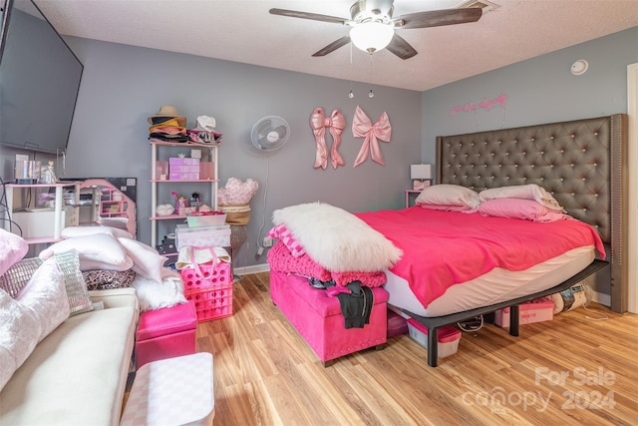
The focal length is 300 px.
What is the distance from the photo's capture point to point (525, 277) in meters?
1.96

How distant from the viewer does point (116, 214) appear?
2836 millimetres

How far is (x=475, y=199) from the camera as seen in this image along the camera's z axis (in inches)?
130

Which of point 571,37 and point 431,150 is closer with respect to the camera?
point 571,37

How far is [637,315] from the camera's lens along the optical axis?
2.47 m

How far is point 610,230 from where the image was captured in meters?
2.55

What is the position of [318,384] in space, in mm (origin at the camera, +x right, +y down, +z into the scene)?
(-3, 919, 1626)

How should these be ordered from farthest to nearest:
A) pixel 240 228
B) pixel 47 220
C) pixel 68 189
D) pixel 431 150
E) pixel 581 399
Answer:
1. pixel 431 150
2. pixel 240 228
3. pixel 68 189
4. pixel 47 220
5. pixel 581 399

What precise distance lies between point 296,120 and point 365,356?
2687mm

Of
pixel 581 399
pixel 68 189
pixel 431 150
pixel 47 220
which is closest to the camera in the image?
pixel 581 399

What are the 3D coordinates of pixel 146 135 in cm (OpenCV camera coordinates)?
(-168, -76, 295)

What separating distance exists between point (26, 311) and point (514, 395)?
7.20 ft

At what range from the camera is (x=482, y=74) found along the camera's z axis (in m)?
3.55

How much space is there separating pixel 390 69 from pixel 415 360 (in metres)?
2.99

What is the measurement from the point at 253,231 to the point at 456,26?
275cm

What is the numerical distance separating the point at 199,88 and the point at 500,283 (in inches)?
125

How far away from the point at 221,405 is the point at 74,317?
799 millimetres

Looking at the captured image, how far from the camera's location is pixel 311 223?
204cm

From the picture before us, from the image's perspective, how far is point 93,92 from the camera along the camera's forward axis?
8.96 ft

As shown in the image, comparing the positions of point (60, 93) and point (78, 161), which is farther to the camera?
point (78, 161)

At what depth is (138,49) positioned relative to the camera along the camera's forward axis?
2859 millimetres

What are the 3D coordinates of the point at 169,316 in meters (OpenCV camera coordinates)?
(-0.81, 0.56, 1.65)
